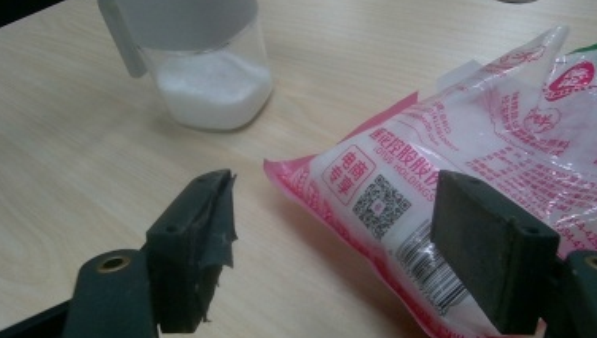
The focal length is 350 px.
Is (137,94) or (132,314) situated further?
(137,94)

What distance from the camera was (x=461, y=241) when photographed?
85 mm

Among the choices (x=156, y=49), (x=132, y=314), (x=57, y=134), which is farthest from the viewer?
(x=57, y=134)

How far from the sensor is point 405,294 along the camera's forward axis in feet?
0.445

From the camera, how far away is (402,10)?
0.358 metres

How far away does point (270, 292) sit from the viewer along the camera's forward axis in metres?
0.171

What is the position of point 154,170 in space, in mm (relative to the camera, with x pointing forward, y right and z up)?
(240, -99, -1)

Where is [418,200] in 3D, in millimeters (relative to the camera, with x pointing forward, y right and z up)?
(135, 47, -12)

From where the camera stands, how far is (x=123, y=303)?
0.055 metres

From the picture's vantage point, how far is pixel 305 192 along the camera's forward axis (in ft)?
0.610

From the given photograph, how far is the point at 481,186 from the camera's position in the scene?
0.086m

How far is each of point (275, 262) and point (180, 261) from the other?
11.9 cm

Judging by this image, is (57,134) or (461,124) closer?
(461,124)

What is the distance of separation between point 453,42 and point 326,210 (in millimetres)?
226

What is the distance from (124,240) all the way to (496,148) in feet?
0.663

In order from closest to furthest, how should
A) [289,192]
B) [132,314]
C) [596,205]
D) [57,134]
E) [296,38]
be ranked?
[132,314] → [596,205] → [289,192] → [57,134] → [296,38]

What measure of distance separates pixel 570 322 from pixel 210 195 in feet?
0.251

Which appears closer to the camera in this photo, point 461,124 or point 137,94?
point 461,124

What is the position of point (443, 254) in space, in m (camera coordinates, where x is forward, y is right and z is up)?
(0.095, 0.040, -0.024)

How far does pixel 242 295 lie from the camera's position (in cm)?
17.2

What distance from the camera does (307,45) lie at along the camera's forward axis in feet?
1.088

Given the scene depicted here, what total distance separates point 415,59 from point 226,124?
170 millimetres

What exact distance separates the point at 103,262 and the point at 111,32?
0.234m
